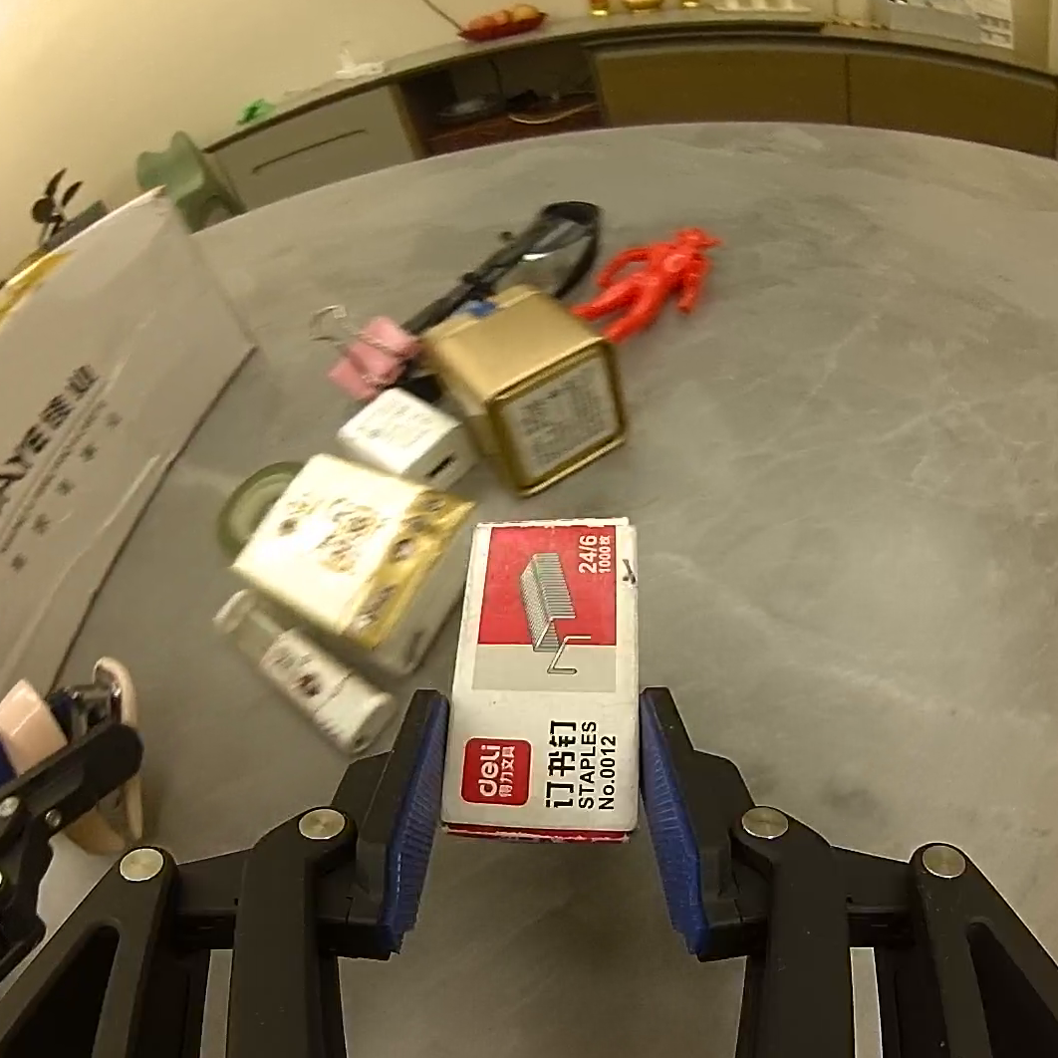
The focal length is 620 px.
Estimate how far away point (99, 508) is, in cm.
24.3
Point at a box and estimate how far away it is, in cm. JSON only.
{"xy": [540, 761], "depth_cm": 11.1}
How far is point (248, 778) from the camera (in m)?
0.172
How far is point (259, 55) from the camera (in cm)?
132.5
